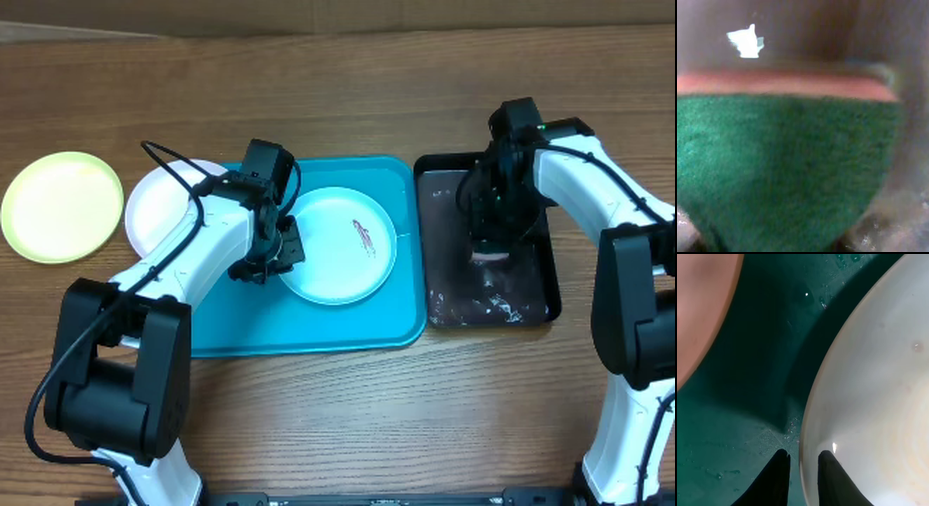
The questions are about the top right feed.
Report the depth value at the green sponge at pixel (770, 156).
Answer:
Roughly 6.8 cm.
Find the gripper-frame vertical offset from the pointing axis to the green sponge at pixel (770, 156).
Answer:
3.9 cm up.
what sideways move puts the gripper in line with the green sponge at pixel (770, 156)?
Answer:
0.1 cm to the right.
